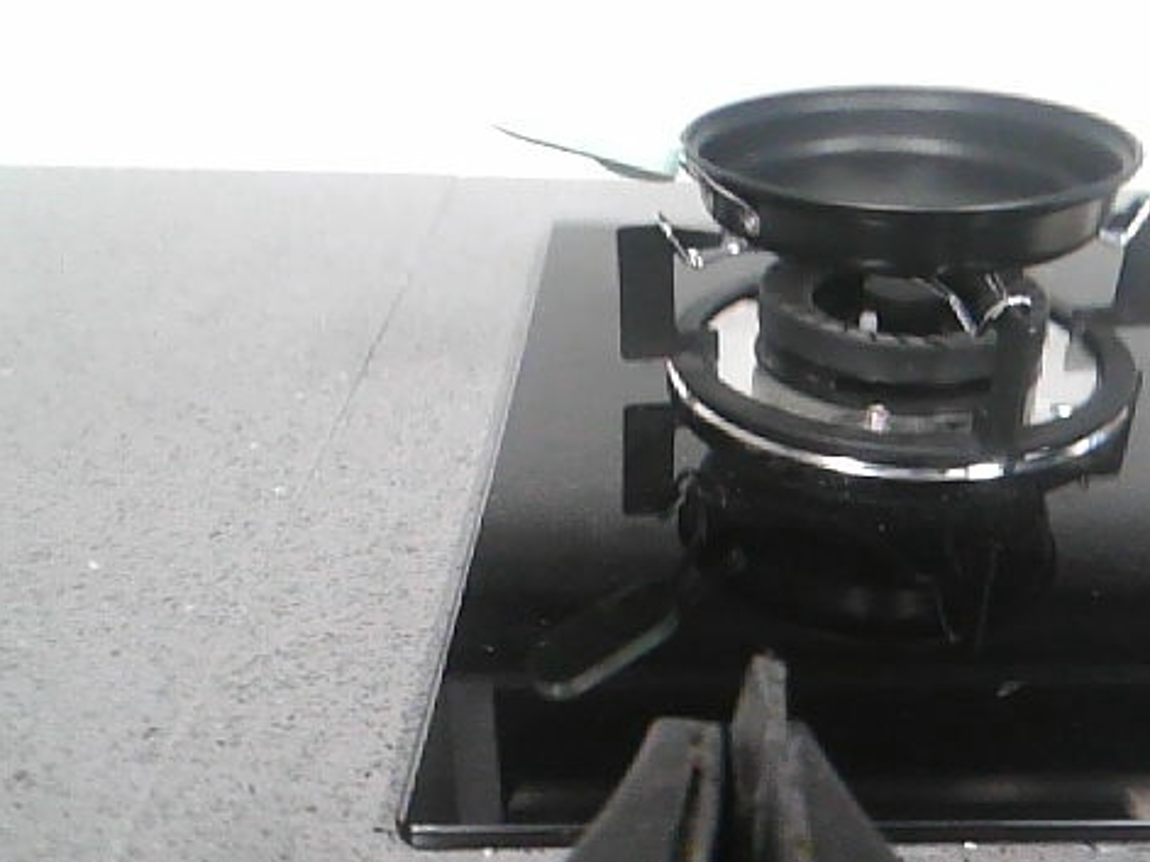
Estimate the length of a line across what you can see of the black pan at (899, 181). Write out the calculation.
Actual span ≈ 13.4 cm
Edge pixels: (699, 180), (1124, 180)
Span in pixels = 1124 − 699 = 425 px
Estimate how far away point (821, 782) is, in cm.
10.7
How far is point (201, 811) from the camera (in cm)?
26.9
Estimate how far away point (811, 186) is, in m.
0.468
